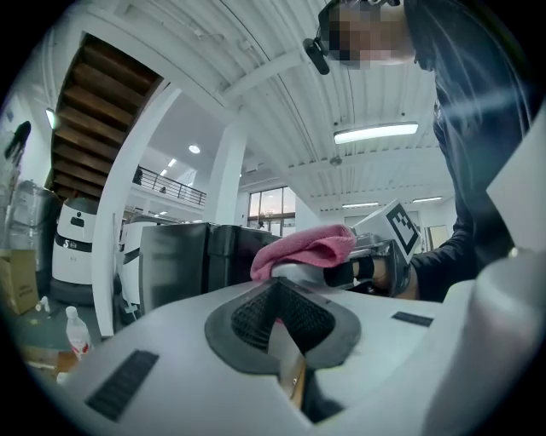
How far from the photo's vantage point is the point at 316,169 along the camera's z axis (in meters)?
2.619

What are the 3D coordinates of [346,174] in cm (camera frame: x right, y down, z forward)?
(179.3, -102.1, 294.0)

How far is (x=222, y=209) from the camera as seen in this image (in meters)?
1.148

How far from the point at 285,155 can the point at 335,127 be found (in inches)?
43.30

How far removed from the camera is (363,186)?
3405 millimetres

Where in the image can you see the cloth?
[307,247]

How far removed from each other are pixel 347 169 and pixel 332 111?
162.0 centimetres

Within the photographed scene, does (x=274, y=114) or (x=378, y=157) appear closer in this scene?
(x=274, y=114)

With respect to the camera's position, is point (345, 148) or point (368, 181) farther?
point (368, 181)

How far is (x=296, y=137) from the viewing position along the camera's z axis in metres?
2.002

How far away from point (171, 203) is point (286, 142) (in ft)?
19.981

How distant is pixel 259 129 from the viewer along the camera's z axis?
1799 millimetres

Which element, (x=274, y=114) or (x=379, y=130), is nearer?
(x=379, y=130)

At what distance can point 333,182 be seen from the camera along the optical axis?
3412mm

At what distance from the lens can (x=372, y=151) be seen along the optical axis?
2.034 metres

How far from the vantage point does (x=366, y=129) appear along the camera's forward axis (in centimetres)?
126.5

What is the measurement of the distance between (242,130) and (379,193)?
4484 mm

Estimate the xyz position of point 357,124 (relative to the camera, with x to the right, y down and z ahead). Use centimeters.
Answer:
(125.1, -138.6, 155.0)
